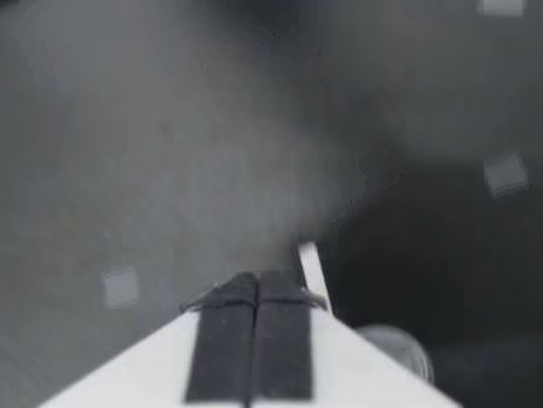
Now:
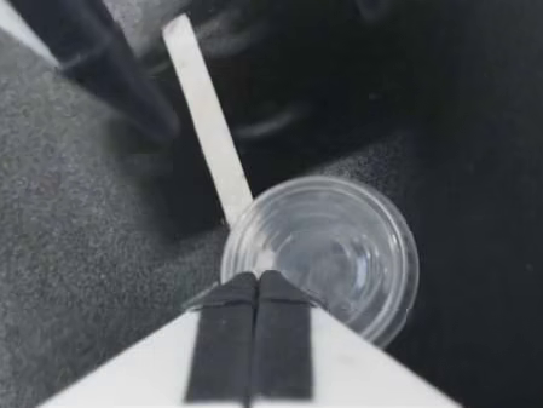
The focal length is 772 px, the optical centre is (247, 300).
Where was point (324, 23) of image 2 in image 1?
[392, 256]
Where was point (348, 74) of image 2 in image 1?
[402, 283]
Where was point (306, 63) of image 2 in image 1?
[379, 275]
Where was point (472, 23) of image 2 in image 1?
[474, 267]
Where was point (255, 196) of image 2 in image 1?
hidden
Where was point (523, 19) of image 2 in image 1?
[501, 269]
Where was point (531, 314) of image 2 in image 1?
out of view
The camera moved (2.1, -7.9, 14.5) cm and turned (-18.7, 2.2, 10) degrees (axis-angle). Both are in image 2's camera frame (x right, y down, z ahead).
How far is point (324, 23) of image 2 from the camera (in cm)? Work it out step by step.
Match in image 1: (392, 256)
Lens distortion: small
Without the rotation = (392, 256) rotated by (18.7, -2.2, -10) degrees = (338, -34)
Parallax in y = -34 - 23 = -57 px
Pixels from centre = -34 - 300 = -334 px
Depth = (focal length · move down - pixels from centre · move ahead) / parallax = (772 · (-7.9) - (-334) · 14.5) / (-57) = (-6098.8 - (-4843)) / (-57) = -1255.8 / (-57) = 22.0 cm
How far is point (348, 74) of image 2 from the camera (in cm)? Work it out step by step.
Match in image 1: (402, 283)
Lens distortion: small
Without the rotation = (402, 283) rotated by (18.7, -2.2, -10) degrees = (352, -5)
Parallax in y = -5 - 74 = -79 px
Pixels from centre = -5 - 300 = -305 px
Depth = (focal length · move down - pixels from centre · move ahead) / parallax = (772 · (-7.9) - (-305) · 14.5) / (-79) = (-6098.8 - (-4422.5)) / (-79) = -1676.3 / (-79) = 21.2 cm
